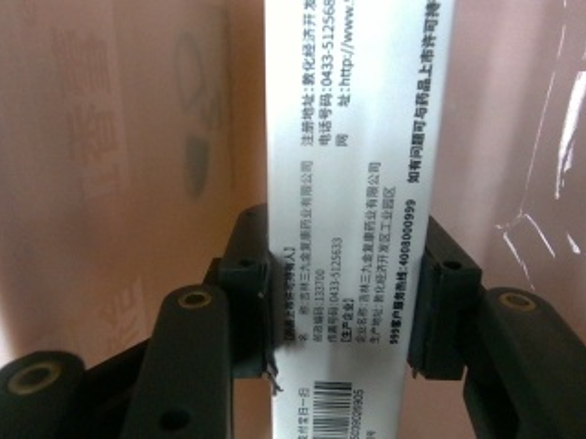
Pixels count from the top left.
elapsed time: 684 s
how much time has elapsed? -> 684 seconds have elapsed.
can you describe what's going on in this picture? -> a black two-fingered gripper is holding a long white box printed with chinese text, with a barcode near the bottom. behind it there's a brownish-pink background, with some shiny streaks on the right side.
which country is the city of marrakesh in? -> it's in morocco
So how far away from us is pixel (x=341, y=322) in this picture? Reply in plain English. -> 8.6 cm, roughly.
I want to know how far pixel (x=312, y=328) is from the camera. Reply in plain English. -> It's roughly 8.7 cm from the lens.
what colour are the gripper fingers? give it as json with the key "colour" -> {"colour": "black"}
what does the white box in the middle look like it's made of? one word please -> cardboard
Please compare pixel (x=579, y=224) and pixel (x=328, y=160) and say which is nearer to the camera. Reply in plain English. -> Pixel (x=328, y=160) is nearer the lens.
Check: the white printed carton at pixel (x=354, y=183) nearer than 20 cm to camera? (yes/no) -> Yes
